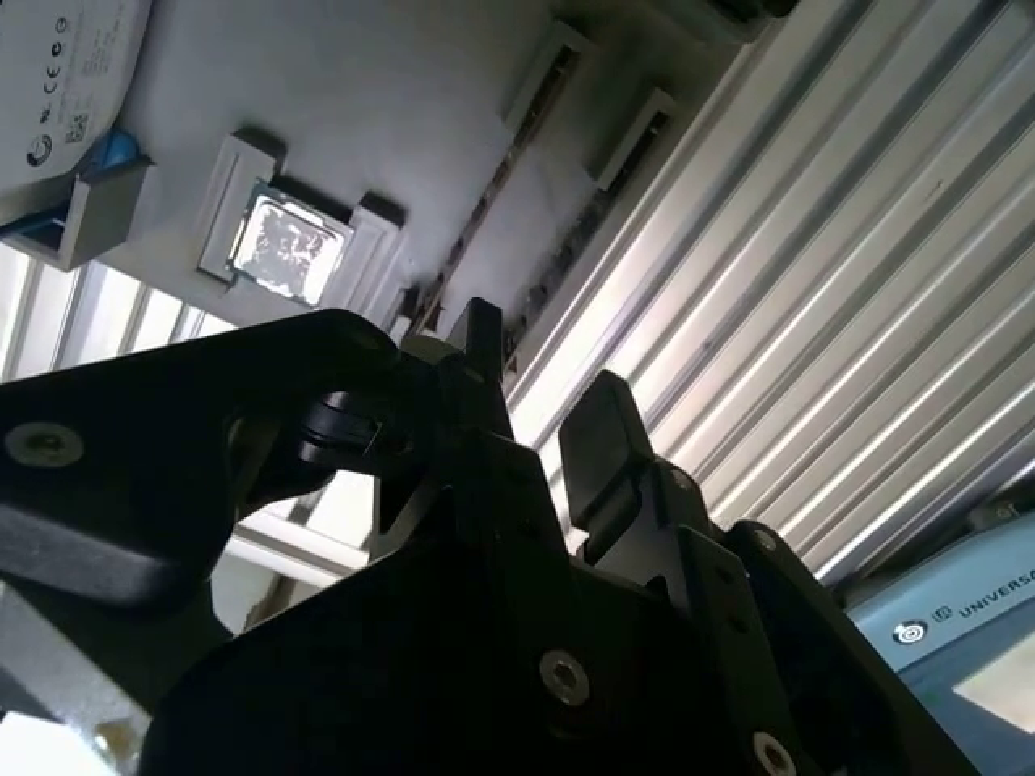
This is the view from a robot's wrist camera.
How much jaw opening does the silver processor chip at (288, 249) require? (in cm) Roughly 3.5cm.
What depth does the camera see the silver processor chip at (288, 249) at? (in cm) The depth is 23.1cm.
